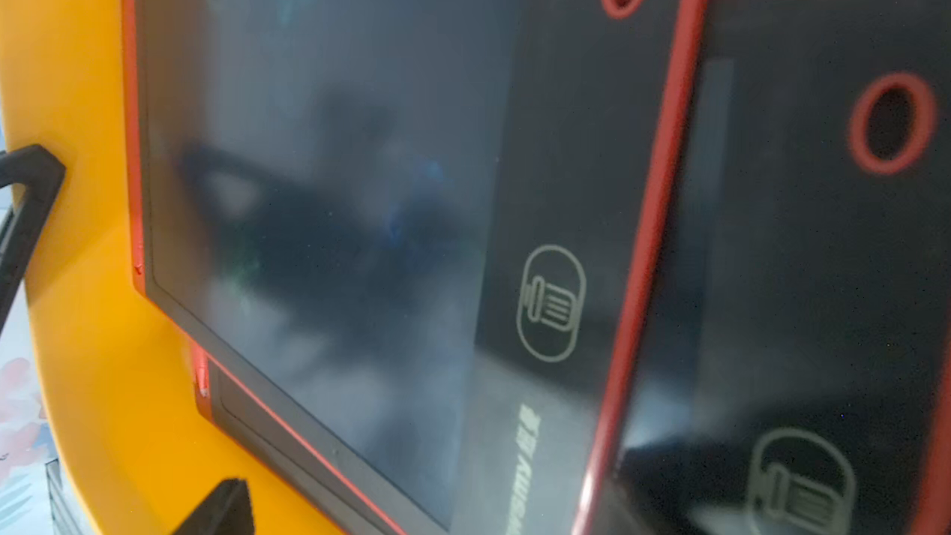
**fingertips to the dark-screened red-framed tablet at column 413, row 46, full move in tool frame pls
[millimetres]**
left 5mm / up 70mm / forward 51mm

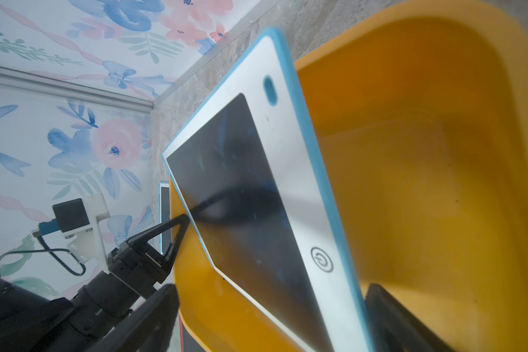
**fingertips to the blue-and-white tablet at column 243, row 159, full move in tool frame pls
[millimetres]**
left 19mm / up 46mm / forward 46mm

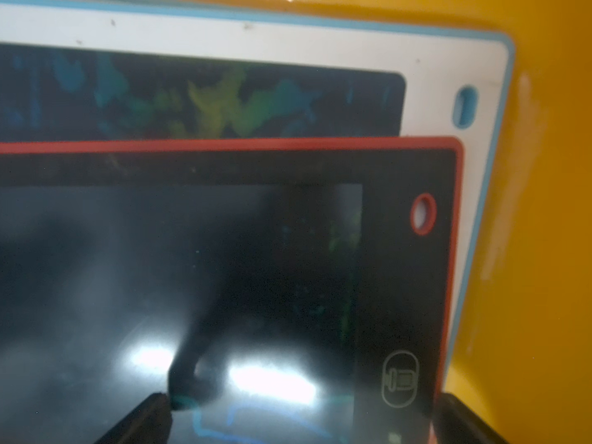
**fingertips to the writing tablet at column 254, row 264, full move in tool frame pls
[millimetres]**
left 17mm / up 43mm / forward 17mm

